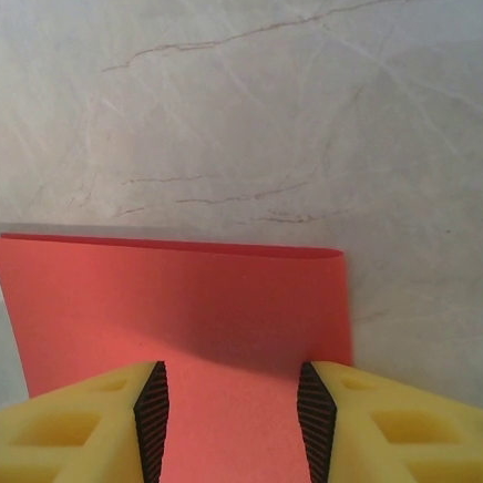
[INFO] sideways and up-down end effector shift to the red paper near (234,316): Left: 0.000 metres / up: 0.011 metres
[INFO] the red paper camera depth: 0.096 metres
